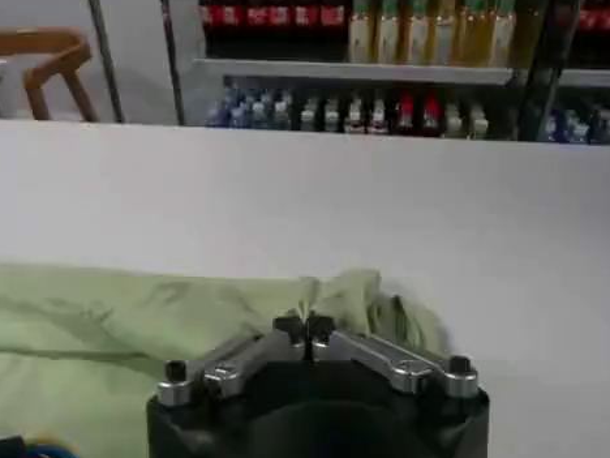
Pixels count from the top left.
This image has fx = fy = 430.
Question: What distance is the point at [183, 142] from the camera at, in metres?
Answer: 0.551 m

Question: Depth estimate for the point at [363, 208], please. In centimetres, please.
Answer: 41.3 cm

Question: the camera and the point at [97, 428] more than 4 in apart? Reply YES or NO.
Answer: YES

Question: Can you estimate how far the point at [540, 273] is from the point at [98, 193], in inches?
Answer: 16.2 in

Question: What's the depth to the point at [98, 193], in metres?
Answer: 0.435 m

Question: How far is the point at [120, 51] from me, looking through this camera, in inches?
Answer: 74.7 in

